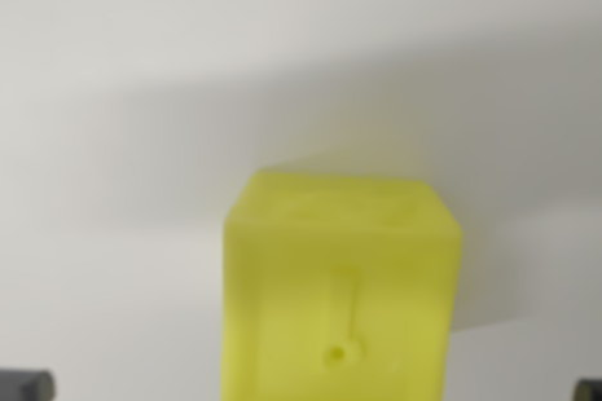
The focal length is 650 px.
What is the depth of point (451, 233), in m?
0.151
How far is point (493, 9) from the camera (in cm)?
18.2
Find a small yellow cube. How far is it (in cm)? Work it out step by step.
Position in the image: (342, 263)
Endpoints: (225, 298), (450, 312)
Size in the image = √((450 - 225)² + (312 - 298)²) = 225 px
Actual size ≈ 5.3 cm
Distance = focal length × actual size / size in the image = 650 × 5.3 / 225 = 15.3 cm
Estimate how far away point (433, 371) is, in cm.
15.9
